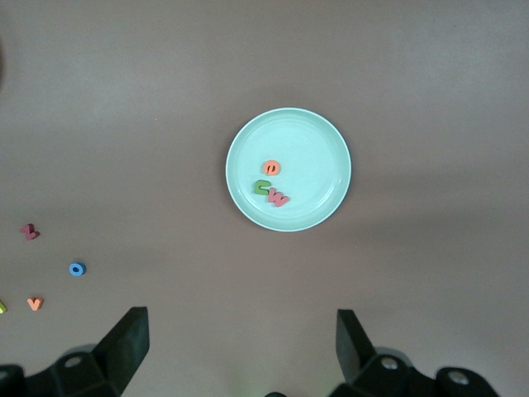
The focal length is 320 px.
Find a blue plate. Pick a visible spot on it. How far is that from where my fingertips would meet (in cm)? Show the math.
Where the fingertips would meet: pixel (245, 316), depth ≈ 16.4 cm
Blue plate: pixel (294, 136), depth ≈ 51.4 cm
Ahead = object depth - fingertip depth = 51.4 - 16.4 = 35.0 cm
Right of the fingertips ≈ 5.6 cm
Down from the fingertips ≈ -16.1 cm
Total distance = √(ahead² + right² + down²) = √(35.0² + 5.6² + (-16.1)²) = 38.9 cm
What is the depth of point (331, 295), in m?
0.587
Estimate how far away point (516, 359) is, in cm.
61.1
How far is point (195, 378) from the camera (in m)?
0.637
